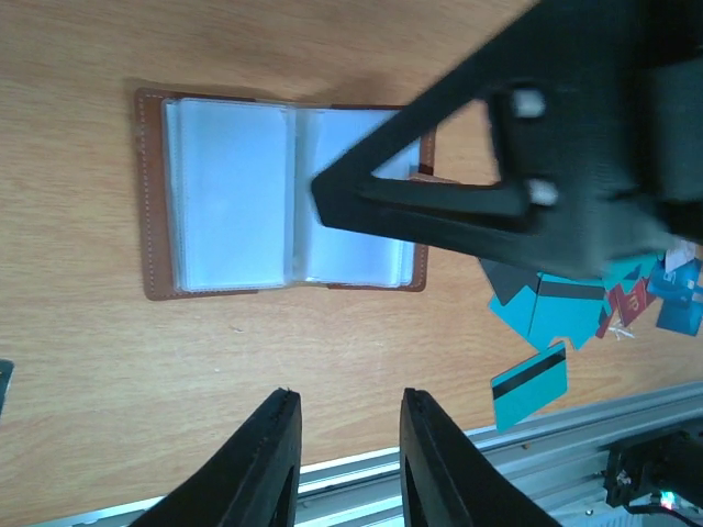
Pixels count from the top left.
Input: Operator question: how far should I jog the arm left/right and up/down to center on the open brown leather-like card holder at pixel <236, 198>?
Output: left by 5.9 cm / up by 0.5 cm
